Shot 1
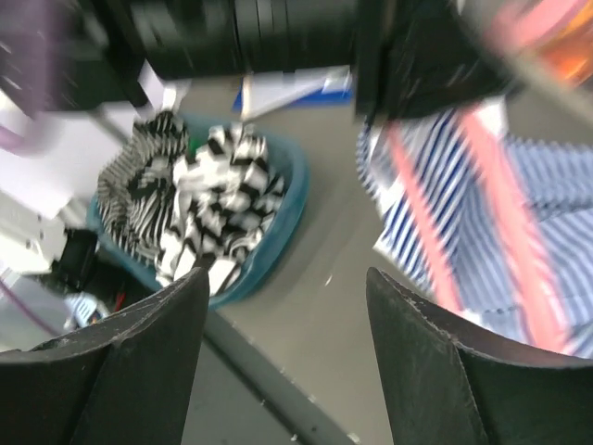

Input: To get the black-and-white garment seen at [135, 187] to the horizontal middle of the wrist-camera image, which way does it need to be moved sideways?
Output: right
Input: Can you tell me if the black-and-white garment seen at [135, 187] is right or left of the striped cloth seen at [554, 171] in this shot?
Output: left
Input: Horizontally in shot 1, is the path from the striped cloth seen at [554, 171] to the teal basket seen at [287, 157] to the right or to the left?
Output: left
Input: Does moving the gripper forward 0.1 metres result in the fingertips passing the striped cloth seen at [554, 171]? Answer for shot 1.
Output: no
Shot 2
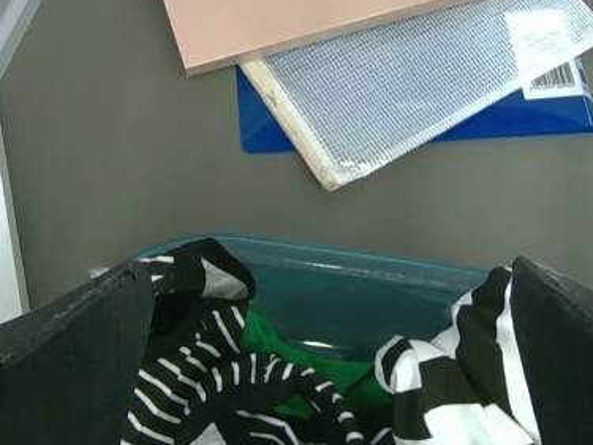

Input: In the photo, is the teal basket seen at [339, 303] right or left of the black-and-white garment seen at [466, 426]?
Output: left
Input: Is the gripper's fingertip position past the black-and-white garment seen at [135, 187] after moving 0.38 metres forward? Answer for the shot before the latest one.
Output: yes
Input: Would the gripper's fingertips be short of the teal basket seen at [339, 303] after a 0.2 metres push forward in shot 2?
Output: no
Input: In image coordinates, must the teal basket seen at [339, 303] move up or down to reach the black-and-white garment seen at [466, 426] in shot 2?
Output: down
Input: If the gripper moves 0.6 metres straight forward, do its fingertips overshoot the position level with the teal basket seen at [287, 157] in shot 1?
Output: yes
